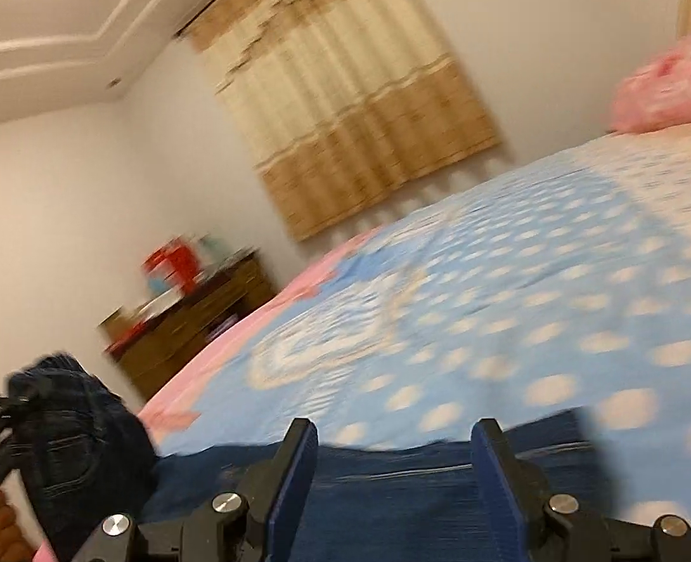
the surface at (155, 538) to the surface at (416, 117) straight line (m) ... 2.28
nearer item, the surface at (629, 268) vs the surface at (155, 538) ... surface at (155, 538)
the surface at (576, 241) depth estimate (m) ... 0.40
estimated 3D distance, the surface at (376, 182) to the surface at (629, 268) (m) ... 2.09
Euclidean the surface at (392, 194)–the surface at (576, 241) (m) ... 1.99
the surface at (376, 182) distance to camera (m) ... 2.29
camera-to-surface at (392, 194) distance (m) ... 2.33
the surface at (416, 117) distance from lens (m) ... 2.07
